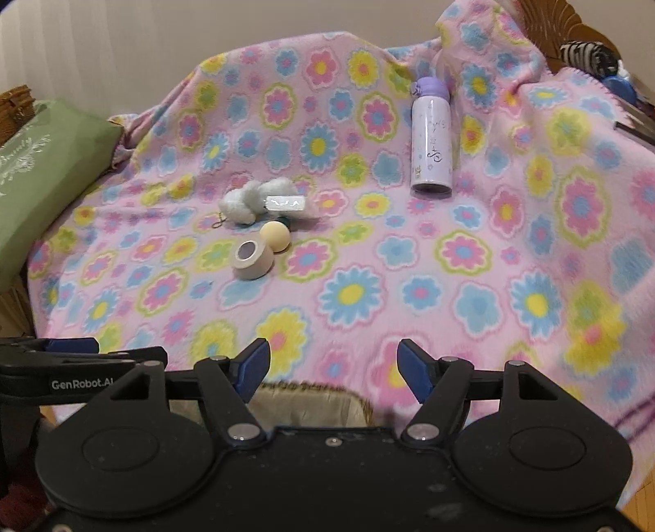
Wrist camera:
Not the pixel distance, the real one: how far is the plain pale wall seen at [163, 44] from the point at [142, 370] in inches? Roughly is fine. 26in.
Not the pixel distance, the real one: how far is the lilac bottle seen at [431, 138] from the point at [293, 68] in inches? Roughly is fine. 10in.
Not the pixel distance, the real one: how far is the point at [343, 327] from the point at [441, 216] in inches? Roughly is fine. 9in.
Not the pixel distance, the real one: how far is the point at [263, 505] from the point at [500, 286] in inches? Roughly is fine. 12in.
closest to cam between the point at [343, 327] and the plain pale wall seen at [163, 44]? The point at [343, 327].
